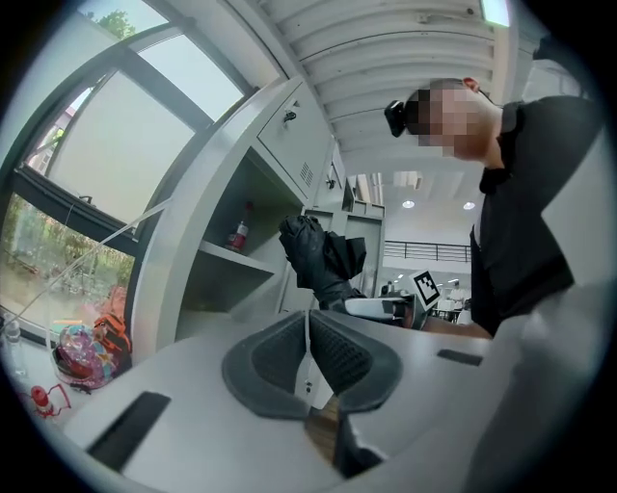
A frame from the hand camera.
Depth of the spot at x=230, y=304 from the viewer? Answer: about 18.6 inches
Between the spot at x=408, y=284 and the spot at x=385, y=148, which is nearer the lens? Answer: the spot at x=408, y=284
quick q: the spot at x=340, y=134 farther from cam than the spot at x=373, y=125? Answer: yes
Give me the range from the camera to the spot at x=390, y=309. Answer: about 7.3 inches
